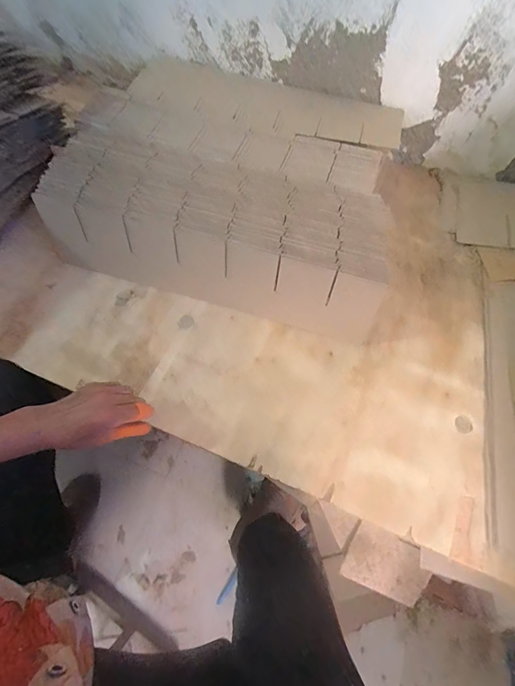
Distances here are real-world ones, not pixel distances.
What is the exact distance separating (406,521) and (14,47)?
3.089 feet

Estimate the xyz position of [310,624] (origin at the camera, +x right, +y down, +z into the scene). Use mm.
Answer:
(56, 295, 363)

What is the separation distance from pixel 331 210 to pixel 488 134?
0.418 meters

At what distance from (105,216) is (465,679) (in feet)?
3.411

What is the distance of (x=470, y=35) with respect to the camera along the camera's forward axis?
57.9cm

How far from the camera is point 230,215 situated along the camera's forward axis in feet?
1.793

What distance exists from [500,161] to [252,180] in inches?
20.96

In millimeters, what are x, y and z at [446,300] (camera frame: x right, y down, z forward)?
(340, -77, 627)

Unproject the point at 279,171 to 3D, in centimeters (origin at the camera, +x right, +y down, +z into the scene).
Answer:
(3.7, -28.6, 58.6)

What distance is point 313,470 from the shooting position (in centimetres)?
49.1

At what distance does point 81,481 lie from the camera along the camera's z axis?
782 mm

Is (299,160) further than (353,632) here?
No

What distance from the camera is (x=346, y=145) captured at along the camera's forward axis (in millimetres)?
624

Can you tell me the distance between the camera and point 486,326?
0.587 meters

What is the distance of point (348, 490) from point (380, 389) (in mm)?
162

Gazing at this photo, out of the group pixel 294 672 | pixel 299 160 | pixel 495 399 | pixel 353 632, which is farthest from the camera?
pixel 353 632

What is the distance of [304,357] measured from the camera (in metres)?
0.577

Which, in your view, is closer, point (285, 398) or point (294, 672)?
point (294, 672)

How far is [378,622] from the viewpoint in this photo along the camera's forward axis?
0.683 metres

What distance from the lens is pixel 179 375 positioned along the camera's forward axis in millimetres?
557

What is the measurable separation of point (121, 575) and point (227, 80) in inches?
43.39

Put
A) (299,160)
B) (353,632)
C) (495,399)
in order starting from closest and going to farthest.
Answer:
(495,399)
(299,160)
(353,632)

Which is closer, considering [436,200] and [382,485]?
[382,485]
